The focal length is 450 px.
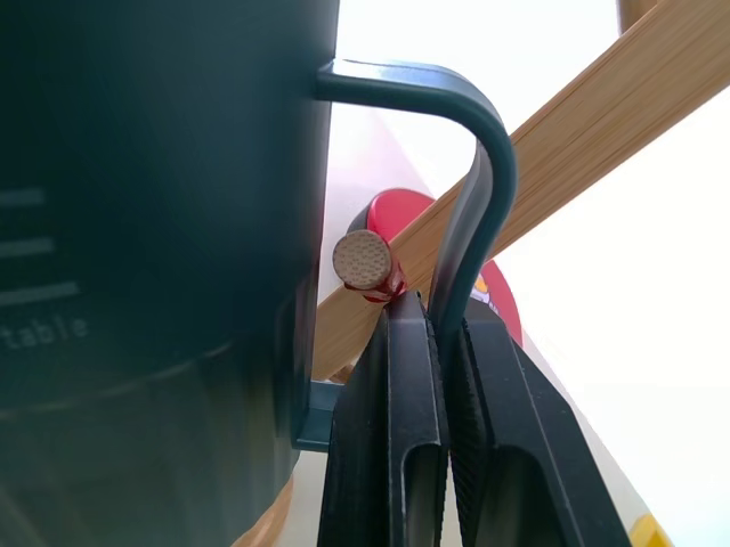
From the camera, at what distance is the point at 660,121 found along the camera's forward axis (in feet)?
0.418

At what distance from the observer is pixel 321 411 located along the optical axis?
11.1cm

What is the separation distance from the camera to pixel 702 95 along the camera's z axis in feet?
0.388

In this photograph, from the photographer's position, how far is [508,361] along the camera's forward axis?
0.070 m

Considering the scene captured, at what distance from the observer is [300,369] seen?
0.097 metres

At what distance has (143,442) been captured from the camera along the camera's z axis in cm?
7.2

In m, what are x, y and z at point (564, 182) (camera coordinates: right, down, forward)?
(0.063, -0.028, 0.138)

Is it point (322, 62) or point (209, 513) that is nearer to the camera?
point (322, 62)

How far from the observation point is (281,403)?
0.092 m

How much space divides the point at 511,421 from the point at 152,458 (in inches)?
2.28

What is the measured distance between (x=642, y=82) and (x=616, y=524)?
117 mm

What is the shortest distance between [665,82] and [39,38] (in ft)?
0.460

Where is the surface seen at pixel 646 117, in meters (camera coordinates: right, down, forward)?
(0.082, -0.044, 0.127)

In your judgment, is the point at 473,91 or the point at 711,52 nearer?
the point at 473,91

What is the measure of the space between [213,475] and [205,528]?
18 mm

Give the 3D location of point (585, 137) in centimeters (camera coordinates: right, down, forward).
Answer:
(6.7, -4.0, 13.1)

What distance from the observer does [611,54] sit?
12.0 centimetres

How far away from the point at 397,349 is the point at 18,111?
5.8cm

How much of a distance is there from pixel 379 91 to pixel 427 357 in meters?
0.040

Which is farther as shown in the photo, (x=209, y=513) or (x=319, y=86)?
(x=209, y=513)

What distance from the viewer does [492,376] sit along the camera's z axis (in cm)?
6.7
